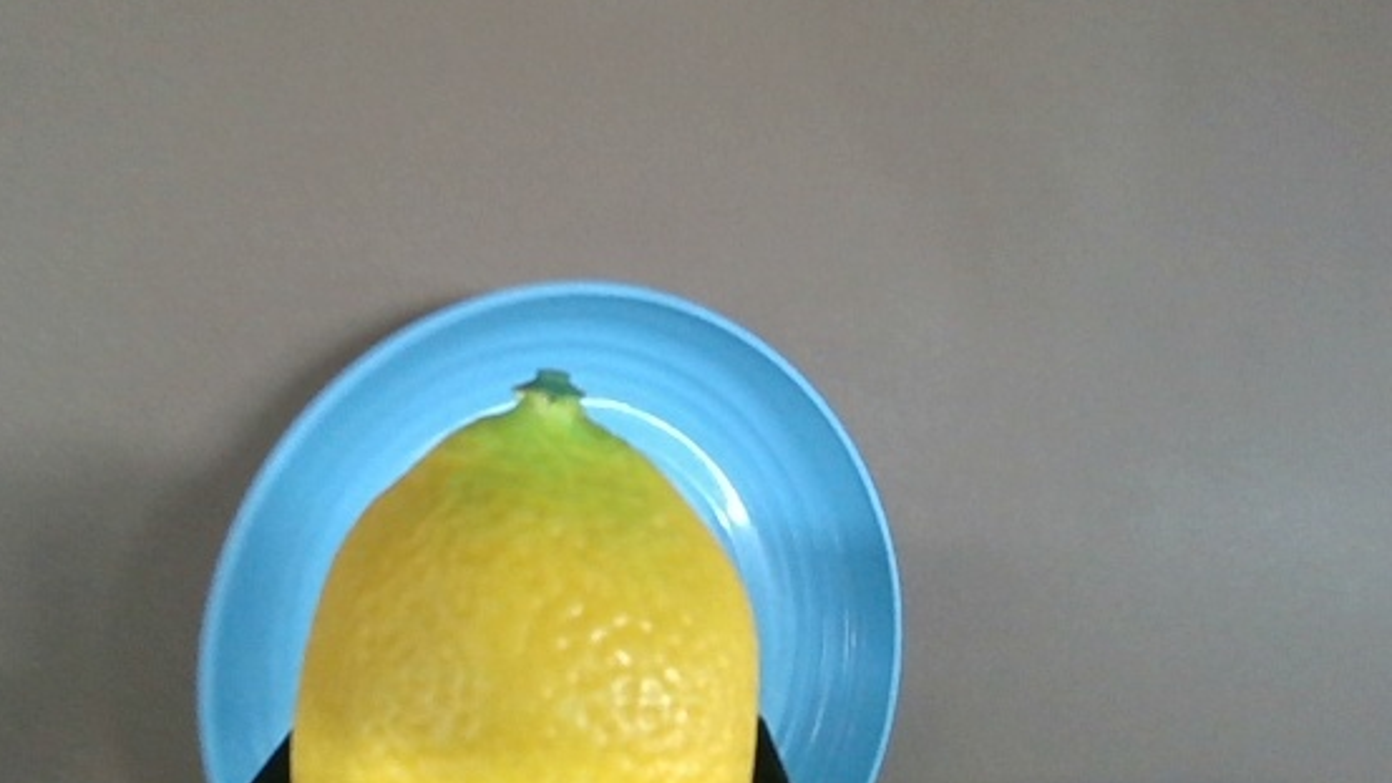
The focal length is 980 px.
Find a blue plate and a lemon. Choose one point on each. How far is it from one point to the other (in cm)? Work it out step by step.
Blue plate: pixel (673, 376), depth ≈ 27.8 cm
Lemon: pixel (522, 741), depth ≈ 10.5 cm
Offset in the image plane ≈ 5.6 cm
Depth offset = 27.8 - 10.5 = 17.3 cm
Total distance = √(offset in the image plane² + depth offset²) = √(5.6² + 17.3²) = 18.2 cm
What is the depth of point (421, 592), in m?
0.112
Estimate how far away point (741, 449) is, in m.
0.288
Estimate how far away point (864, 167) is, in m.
0.326
